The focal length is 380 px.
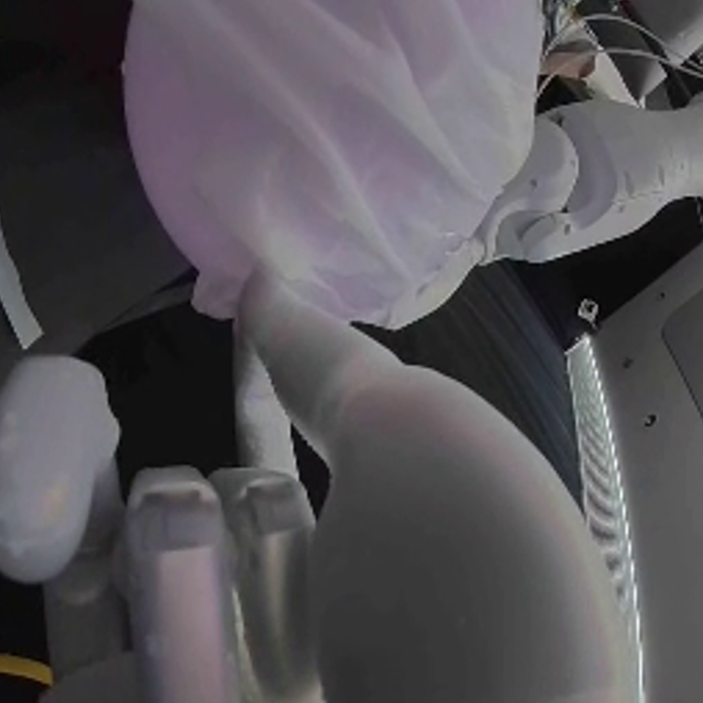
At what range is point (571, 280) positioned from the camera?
2343 mm

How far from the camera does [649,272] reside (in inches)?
82.46

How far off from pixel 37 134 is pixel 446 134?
16.3cm

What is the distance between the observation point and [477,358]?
4.594ft

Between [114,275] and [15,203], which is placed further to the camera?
[114,275]

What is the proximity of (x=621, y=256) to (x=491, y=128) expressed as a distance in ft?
9.004

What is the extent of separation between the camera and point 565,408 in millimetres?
1965

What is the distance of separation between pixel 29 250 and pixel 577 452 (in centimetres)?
221.9

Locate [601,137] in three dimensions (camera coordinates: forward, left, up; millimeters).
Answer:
(296, -234, 170)

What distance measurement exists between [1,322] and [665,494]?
1991 mm

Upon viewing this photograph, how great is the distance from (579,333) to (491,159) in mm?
2834

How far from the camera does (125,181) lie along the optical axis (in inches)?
7.63

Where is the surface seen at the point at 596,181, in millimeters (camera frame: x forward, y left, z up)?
(301, -226, 135)

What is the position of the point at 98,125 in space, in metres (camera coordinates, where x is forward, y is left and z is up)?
(0.150, 0.121, 0.095)

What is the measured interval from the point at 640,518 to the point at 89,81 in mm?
1944

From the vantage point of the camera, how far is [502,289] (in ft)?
6.580

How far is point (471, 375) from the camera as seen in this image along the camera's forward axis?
131.2 cm

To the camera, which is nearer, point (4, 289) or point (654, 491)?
point (4, 289)

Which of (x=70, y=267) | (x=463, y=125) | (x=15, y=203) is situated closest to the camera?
(x=463, y=125)

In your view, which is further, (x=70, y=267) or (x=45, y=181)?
(x=70, y=267)

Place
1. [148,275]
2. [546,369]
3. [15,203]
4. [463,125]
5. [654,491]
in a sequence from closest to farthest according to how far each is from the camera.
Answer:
1. [463,125]
2. [15,203]
3. [148,275]
4. [654,491]
5. [546,369]

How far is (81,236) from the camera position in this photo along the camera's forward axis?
18.3 centimetres

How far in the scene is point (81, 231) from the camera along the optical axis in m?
0.181
